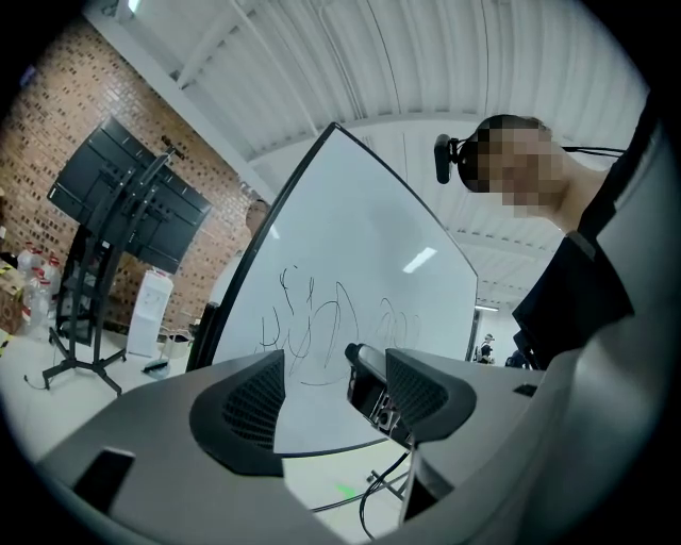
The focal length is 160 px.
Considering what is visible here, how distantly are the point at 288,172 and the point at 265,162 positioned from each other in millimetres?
384

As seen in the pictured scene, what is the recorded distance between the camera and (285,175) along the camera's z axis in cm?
213.1

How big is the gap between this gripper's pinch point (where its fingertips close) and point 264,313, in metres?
0.215

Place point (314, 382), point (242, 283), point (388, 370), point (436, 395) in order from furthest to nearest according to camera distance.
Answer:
point (314, 382)
point (242, 283)
point (388, 370)
point (436, 395)

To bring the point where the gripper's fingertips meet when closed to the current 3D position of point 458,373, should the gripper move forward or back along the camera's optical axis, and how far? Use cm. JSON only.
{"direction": "back", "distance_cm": 5.9}

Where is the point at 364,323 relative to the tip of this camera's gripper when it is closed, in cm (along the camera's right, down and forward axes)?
(5.4, 7.4, 26.9)

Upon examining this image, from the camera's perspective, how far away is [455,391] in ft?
0.138

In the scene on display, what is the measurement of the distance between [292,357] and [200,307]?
2.354 metres

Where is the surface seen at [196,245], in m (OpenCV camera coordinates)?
(-1.793, -0.324, 1.611)

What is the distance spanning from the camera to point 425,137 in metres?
1.165

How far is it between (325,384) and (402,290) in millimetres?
332

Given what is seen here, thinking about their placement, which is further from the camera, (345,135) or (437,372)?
(345,135)

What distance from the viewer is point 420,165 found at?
57.98 inches

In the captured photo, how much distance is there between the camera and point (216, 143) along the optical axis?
143.7 centimetres

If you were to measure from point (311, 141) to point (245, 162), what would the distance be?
3.903 ft

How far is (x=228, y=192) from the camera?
1.833 metres

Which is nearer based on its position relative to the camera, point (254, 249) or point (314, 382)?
point (254, 249)

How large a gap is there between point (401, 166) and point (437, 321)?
1.763m

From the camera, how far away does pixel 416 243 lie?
1.708ft

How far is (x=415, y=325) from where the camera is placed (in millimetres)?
485

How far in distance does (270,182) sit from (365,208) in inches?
102.89

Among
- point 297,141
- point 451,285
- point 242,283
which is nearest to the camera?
point 242,283

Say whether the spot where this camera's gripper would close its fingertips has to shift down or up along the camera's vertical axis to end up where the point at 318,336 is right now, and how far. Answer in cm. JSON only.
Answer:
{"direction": "down", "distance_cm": 8.4}

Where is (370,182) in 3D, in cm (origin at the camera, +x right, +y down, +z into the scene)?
(9.4, -26.1, 43.3)

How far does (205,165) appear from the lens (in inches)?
56.61

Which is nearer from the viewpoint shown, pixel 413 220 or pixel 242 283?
pixel 242 283

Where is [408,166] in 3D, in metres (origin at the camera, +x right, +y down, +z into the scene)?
(0.782, -1.187, 1.548)
